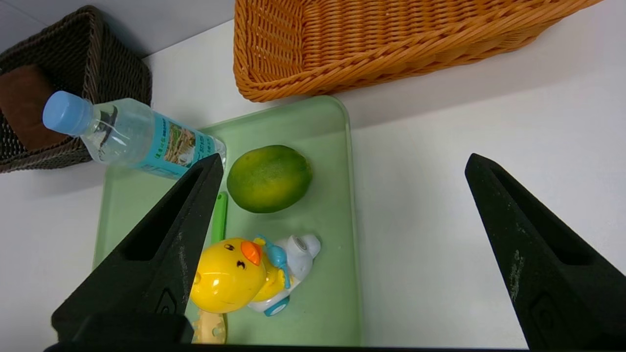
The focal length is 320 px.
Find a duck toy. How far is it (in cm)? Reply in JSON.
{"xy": [251, 272], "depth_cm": 23.3}
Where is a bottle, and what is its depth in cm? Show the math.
Location: (133, 138)
Edges: (127, 167), (141, 102)
Apparent size = √((141 − 127)² + (167 − 102)²) = 66 px
Physical size ≈ 6.0 cm
Depth = focal length × physical size / apparent size = 320 × 6.0 / 66 = 29.1 cm
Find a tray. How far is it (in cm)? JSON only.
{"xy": [305, 125], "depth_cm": 36.0}
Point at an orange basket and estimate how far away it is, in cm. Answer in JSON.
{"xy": [320, 47], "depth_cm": 36.0}
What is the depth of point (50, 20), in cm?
44.1
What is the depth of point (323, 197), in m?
0.331
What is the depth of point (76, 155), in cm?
45.2
